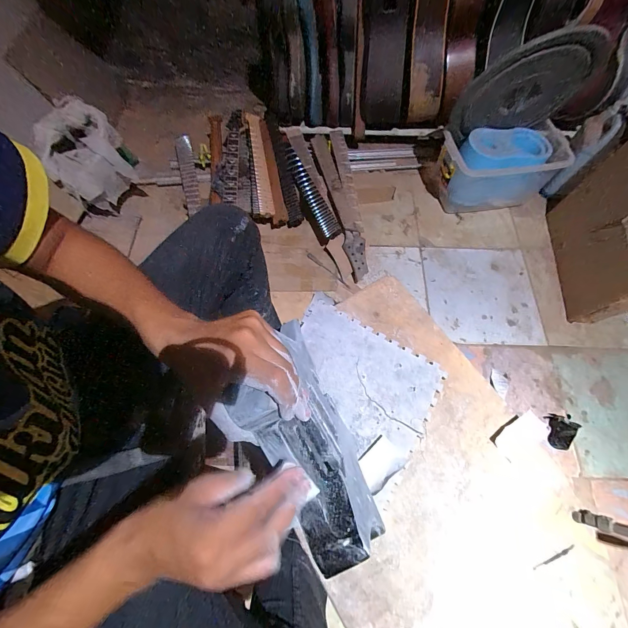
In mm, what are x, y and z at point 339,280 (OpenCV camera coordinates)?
(96, -124, 1113)

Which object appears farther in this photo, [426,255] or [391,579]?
[426,255]

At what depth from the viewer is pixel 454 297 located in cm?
108.5

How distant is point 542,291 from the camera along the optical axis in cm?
107.9

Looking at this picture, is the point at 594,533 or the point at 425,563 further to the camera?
the point at 594,533

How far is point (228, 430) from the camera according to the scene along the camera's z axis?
0.268m

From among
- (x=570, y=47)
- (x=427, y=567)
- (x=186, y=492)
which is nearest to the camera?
(x=186, y=492)

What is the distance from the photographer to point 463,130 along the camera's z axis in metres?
1.117

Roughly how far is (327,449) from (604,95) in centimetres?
162.7

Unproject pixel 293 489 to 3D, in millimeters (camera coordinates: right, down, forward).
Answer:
(-17, 150, 256)

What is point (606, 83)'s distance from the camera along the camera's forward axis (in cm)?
107.8

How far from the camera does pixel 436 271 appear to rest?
112.3 centimetres

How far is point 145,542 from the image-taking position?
0.788 ft

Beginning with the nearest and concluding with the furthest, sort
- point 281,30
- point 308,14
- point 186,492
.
1. point 186,492
2. point 308,14
3. point 281,30

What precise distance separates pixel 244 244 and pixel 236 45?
4.348ft

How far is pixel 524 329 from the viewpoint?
1.038 meters

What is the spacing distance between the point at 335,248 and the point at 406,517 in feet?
2.805

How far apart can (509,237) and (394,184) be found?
49.9cm

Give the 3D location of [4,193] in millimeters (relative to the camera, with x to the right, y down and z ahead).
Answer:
(-302, -117, 294)

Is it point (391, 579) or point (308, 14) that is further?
point (308, 14)

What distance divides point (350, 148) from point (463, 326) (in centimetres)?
94.2

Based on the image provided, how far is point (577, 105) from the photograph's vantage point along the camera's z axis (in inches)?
41.51

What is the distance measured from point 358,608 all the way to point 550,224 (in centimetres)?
134.2
